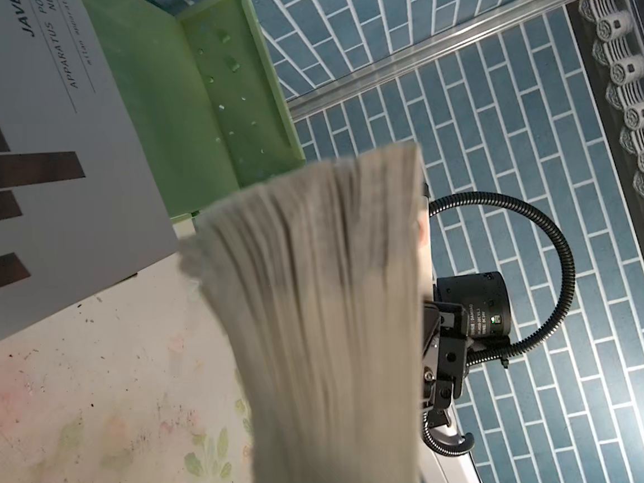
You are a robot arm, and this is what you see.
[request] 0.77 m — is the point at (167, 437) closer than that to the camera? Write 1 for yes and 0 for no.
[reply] 1
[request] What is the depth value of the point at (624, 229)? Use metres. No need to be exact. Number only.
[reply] 0.66
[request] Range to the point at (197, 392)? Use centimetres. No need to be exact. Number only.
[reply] 70
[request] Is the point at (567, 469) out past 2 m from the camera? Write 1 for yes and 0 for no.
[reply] 0
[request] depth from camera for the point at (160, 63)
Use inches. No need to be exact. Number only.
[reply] 15
